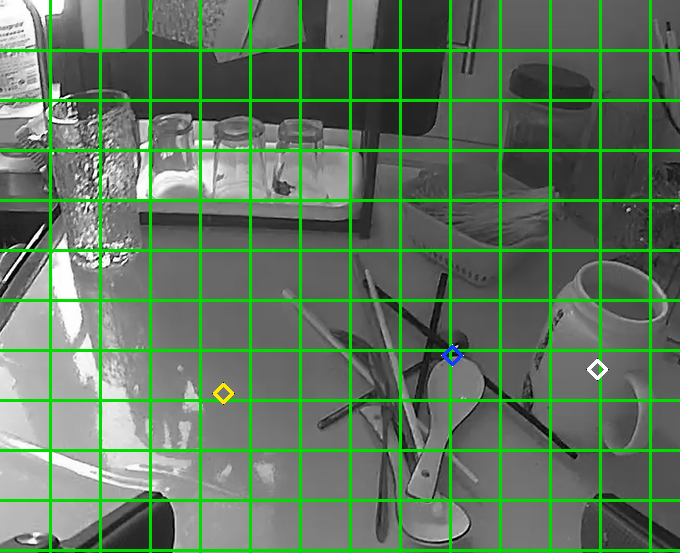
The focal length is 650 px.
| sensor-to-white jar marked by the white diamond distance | 42.0 cm. |
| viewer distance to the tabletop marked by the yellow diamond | 49.7 cm. |
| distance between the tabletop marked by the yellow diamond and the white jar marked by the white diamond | 28.0 cm. |
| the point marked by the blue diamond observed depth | 53.7 cm. |
